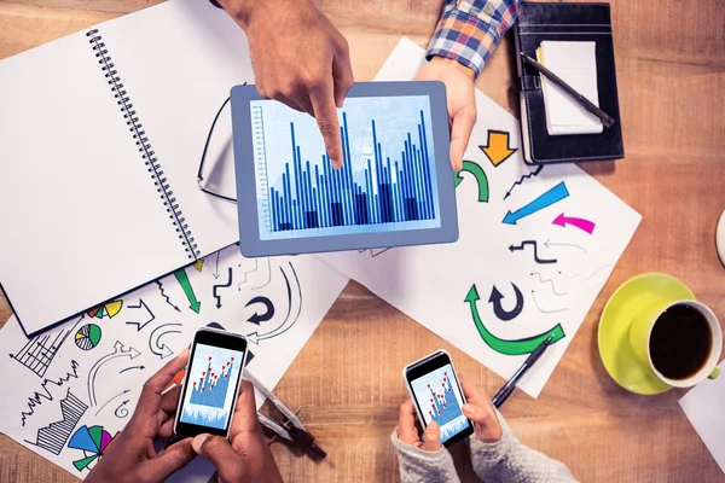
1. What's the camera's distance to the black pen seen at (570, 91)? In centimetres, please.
approx. 98.6 cm
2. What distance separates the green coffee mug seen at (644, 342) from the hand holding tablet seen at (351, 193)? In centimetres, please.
approx. 39.3 cm
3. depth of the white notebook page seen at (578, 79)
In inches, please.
approx. 39.5 in
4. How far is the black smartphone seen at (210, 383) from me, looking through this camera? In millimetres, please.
approx. 904 mm
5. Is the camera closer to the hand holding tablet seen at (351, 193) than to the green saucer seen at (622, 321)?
yes
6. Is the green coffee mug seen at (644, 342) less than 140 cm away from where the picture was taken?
yes
